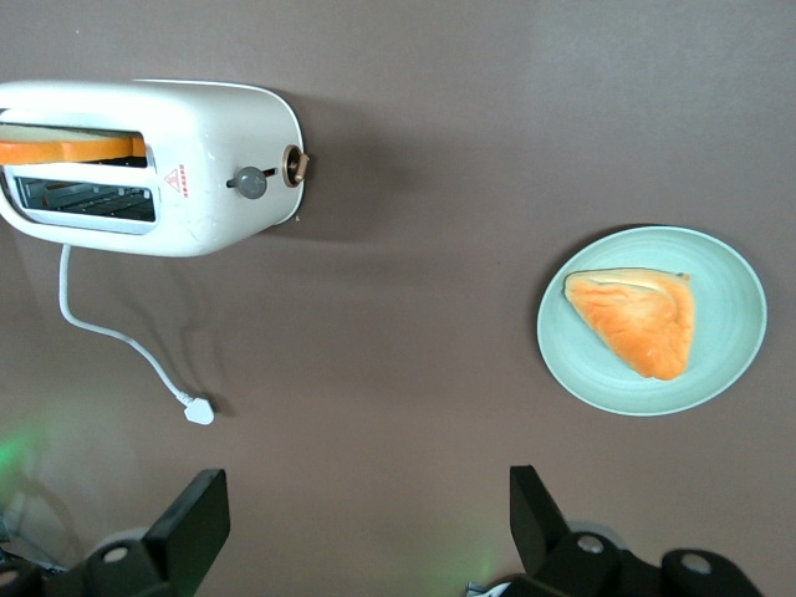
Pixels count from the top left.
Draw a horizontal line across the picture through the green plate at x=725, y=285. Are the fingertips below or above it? below
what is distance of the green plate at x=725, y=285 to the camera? 43.6 centimeters
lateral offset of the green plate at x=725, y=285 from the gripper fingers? 30.4 centimeters to the right
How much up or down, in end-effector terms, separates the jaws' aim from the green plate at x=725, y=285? 3.0 centimeters up
